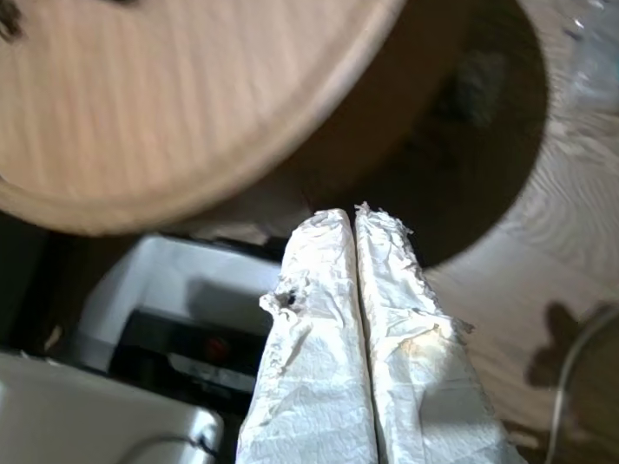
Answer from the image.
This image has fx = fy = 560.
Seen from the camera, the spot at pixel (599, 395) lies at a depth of 76.1 centimeters.
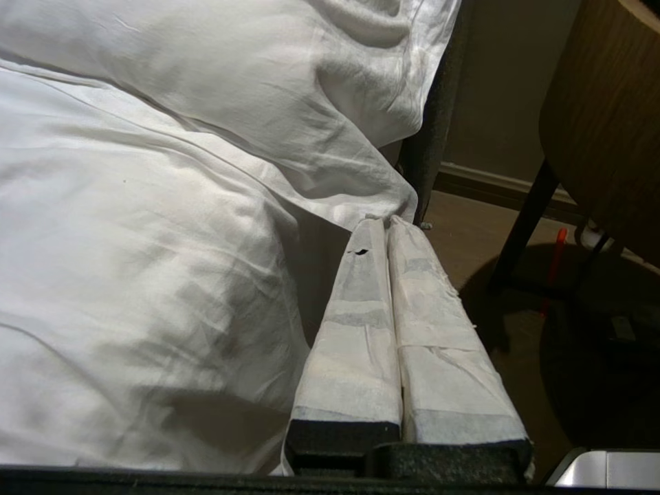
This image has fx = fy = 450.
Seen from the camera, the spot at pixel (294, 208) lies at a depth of 28.1 centimeters.
